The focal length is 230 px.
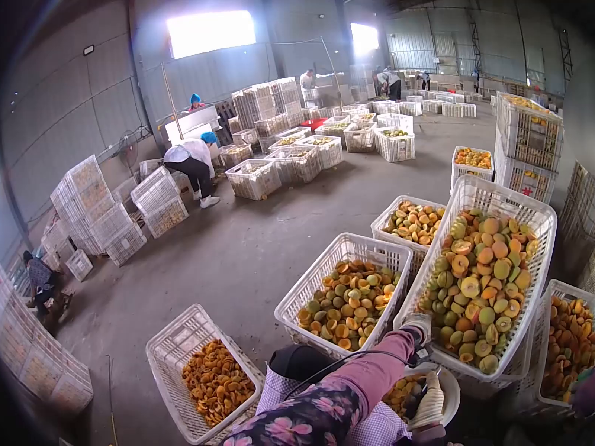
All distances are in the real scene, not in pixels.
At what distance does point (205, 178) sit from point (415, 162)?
2.305 m

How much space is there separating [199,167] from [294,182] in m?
1.085

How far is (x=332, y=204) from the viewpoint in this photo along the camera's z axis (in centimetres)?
183.9

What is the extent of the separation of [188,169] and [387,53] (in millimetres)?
10891

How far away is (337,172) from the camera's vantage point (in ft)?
7.700

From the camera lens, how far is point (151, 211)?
2.098 m

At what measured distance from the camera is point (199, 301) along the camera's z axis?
1.275 m

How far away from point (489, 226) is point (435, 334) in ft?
1.241

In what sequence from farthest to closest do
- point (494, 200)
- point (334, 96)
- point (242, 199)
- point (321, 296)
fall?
1. point (334, 96)
2. point (242, 199)
3. point (321, 296)
4. point (494, 200)

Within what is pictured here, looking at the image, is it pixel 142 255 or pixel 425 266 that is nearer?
pixel 425 266

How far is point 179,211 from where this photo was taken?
7.552 ft

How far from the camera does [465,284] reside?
50.2cm

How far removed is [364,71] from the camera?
5.934 metres

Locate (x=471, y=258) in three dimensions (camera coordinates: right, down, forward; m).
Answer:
(0.521, 0.106, 0.534)

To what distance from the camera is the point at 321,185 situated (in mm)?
2164

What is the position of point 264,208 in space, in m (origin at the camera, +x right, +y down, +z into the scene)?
(-0.307, -0.129, 2.086)

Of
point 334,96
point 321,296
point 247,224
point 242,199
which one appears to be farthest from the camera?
point 334,96

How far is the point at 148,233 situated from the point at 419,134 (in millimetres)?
3893

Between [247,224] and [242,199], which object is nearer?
[247,224]

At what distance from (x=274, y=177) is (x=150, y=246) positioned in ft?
5.103

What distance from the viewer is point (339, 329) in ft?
2.534

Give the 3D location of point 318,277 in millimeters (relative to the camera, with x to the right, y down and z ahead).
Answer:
(87, 229, 945)

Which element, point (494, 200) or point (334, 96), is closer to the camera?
point (494, 200)
